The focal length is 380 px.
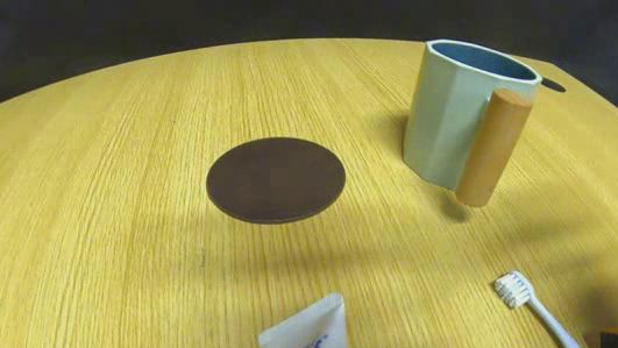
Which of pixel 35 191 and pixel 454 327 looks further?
pixel 35 191

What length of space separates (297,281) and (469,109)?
0.136m

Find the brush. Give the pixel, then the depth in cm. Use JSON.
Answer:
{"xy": [534, 311], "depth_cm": 15.2}

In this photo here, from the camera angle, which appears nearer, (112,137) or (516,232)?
(516,232)

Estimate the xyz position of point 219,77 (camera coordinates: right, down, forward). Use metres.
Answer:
(-0.089, -0.116, 0.363)

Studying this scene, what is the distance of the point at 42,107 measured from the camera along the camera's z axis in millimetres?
355

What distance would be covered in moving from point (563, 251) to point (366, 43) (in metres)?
0.386

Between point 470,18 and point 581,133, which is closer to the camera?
point 581,133

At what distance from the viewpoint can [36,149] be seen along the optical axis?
27.6 centimetres

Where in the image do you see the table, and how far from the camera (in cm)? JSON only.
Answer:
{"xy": [47, 317], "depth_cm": 14.5}

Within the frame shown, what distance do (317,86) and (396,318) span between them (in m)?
0.254

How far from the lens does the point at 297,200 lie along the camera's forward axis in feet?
0.687

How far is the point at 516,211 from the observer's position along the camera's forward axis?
21.3 cm

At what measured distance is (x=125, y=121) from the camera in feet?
0.972

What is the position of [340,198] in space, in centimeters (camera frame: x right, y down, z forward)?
(1.8, 1.6, 21.5)

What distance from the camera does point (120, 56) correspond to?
1.394ft

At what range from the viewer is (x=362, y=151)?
253mm

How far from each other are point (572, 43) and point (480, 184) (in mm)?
575

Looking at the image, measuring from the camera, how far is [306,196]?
0.213 meters
